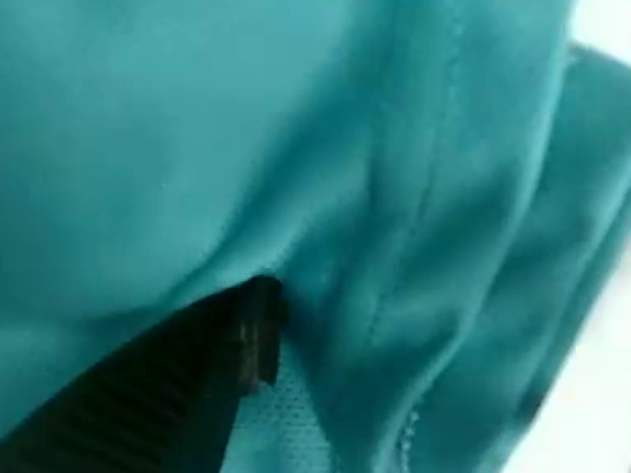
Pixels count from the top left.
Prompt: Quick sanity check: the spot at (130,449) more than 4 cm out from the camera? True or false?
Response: True.

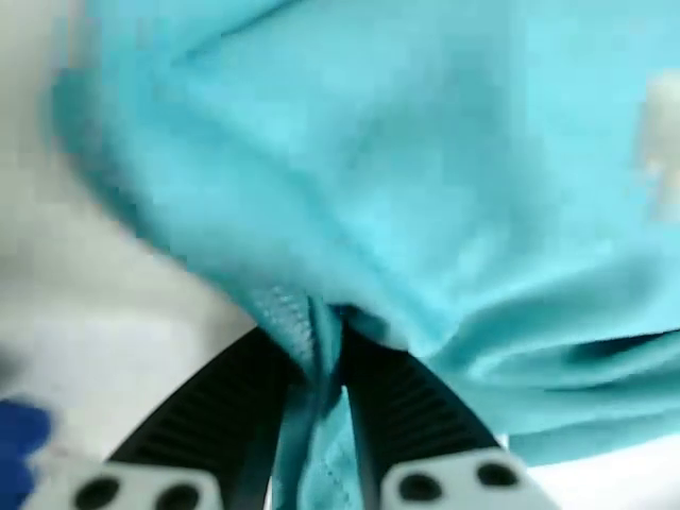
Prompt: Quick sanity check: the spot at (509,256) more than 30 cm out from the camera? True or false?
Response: False.

